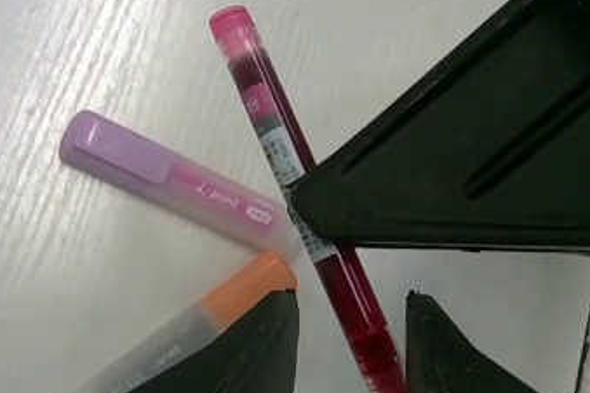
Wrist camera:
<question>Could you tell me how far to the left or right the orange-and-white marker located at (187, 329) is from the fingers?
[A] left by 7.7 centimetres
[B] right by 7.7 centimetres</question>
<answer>A</answer>
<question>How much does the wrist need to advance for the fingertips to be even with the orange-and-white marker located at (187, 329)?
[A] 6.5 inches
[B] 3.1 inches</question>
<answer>B</answer>
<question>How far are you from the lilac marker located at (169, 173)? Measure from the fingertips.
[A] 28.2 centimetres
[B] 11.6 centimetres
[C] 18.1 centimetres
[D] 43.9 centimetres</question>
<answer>C</answer>
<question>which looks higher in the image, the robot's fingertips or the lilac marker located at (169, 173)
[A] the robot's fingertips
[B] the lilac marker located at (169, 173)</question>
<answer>B</answer>
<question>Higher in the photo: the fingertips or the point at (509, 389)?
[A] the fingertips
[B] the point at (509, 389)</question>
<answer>A</answer>
